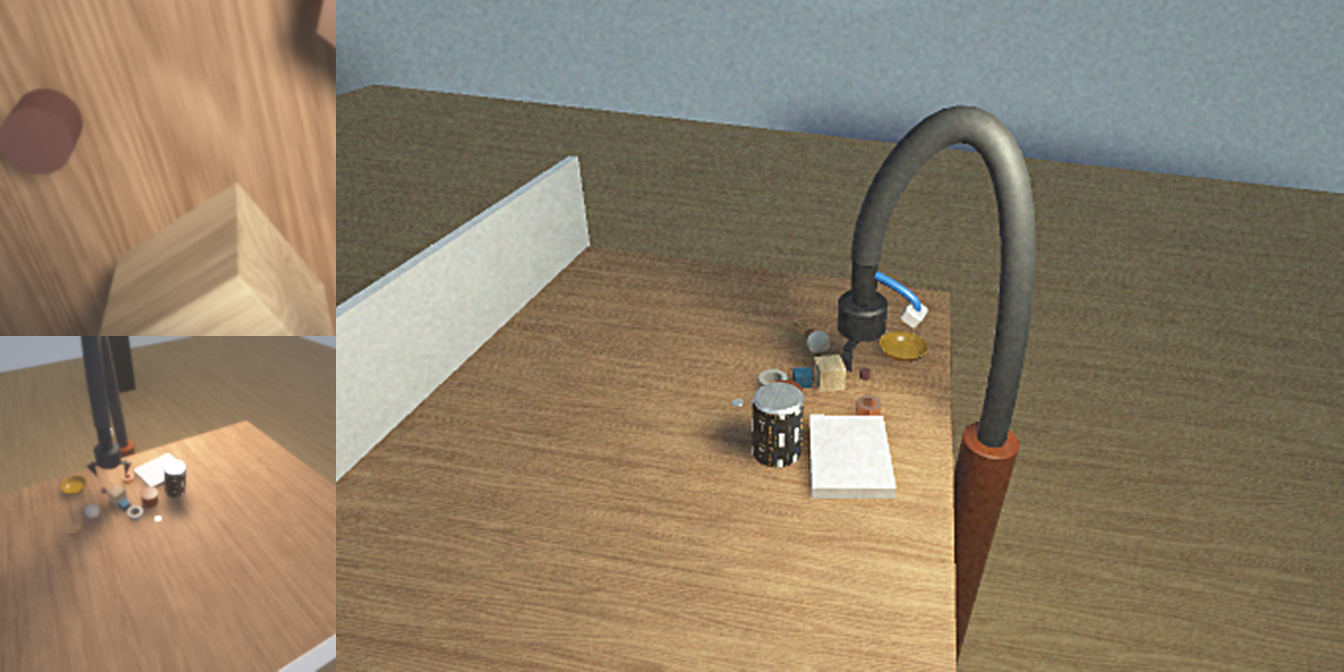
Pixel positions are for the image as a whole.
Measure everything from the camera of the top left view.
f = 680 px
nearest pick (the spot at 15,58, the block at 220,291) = block at 220,291
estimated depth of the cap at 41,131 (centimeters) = 17.6
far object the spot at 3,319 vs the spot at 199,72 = spot at 3,319
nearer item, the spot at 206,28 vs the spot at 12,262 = spot at 206,28
